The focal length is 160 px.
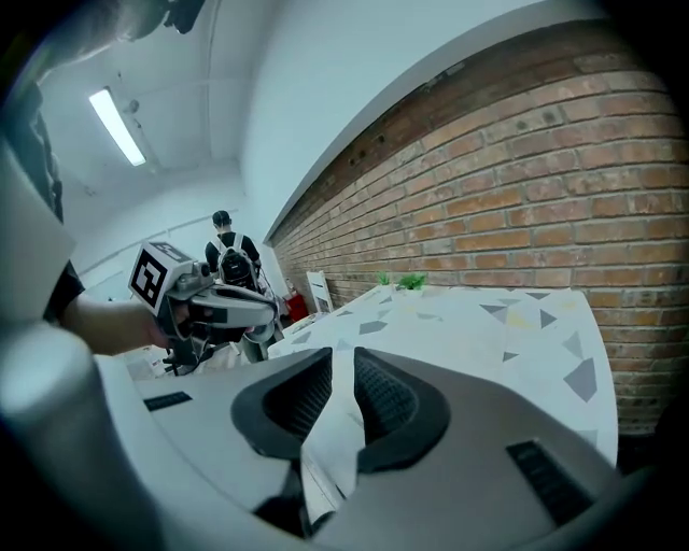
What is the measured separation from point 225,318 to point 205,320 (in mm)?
27

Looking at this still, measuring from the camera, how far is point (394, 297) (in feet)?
2.078

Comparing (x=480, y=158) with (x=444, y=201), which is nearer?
(x=480, y=158)

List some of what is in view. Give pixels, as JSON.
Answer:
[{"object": "person", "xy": [224, 244]}]

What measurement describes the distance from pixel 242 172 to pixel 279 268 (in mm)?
1781

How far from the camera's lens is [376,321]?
1.668 ft

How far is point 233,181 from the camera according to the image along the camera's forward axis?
2.308m

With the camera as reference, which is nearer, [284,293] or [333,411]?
[333,411]

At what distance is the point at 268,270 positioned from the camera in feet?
8.566

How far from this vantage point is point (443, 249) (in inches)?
20.71

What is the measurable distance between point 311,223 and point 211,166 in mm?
2690

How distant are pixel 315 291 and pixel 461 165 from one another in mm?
1327

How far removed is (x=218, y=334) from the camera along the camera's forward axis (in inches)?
6.45

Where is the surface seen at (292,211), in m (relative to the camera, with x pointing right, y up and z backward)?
(-0.514, 0.575, -1.448)

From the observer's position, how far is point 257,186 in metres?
1.657

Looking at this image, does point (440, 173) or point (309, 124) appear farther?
point (309, 124)

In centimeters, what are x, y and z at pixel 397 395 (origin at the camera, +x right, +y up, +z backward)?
(2.5, -6.1, -6.7)

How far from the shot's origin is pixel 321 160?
692 mm
